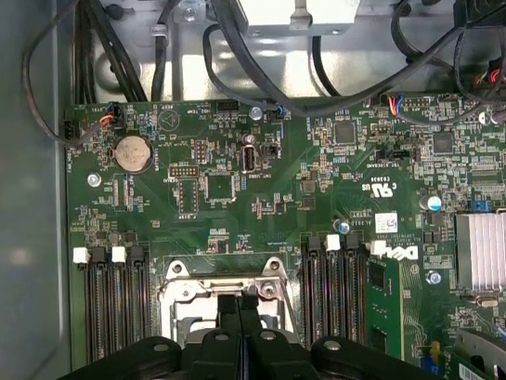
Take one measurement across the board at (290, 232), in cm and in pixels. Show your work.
Physical size ≈ 22.5 cm
Opposite edges: (68, 234), (454, 231)
Size in pixels = √((454 - 68)² + (234 - 231)²) = 386 px
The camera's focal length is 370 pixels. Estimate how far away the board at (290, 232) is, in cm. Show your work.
Depth = focal length · physical size / size in pixels = 370 · 22.5 / 386 = 21.6 cm
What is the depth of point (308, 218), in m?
0.213
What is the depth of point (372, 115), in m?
0.215
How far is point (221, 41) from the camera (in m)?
0.229
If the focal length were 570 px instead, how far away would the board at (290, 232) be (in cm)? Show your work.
Depth = focal length · physical size / size in pixels = 570 · 22.5 / 386 = 33.2 cm
